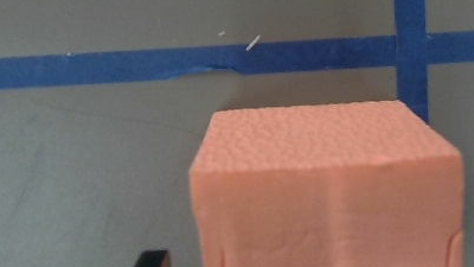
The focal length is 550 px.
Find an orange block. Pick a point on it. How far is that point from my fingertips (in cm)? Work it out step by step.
Where the fingertips would meet: at (326, 263), depth ~ 16.0 cm
Orange block: at (328, 205), depth ~ 11.9 cm
Ahead = object depth - fingertip depth = 11.9 - 16.0 = -4.1 cm
Right of the fingertips ~ -0.3 cm
Down from the fingertips ~ -2.7 cm
Distance = sqrt(ahead**2 + right**2 + down**2) = sqrt((-4.1)**2 + (-0.3)**2 + (-2.7)**2) = 4.9 cm
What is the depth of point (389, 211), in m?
0.120
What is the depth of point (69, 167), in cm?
17.7
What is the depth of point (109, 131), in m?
0.176
